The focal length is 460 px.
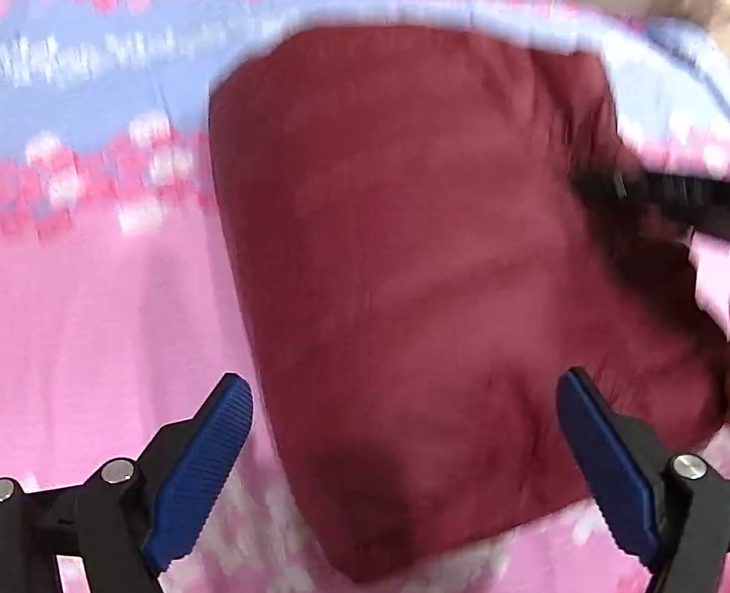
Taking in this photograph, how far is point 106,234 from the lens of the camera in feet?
1.006

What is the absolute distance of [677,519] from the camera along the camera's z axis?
61 millimetres

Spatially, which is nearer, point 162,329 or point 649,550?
point 649,550

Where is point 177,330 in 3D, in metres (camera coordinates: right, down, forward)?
(-0.114, 0.022, 0.267)

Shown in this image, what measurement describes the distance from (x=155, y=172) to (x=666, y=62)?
2.330 feet

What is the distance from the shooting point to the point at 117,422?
0.725ft

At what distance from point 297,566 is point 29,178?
37.3cm

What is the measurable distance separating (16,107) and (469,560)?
0.548 metres

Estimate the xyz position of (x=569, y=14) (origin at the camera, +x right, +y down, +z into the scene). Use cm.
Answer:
(32.3, -44.7, 59.4)

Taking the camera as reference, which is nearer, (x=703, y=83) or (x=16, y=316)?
(x=16, y=316)

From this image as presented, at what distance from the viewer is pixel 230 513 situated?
19.5 cm

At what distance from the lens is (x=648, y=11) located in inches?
22.85

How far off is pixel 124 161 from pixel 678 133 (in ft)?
2.029

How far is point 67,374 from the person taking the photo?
0.772 ft

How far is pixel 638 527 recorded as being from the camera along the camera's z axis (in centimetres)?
6.4

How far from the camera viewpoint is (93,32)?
424 mm

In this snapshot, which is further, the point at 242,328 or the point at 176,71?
the point at 176,71

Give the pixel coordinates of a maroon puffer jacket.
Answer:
(425, 242)
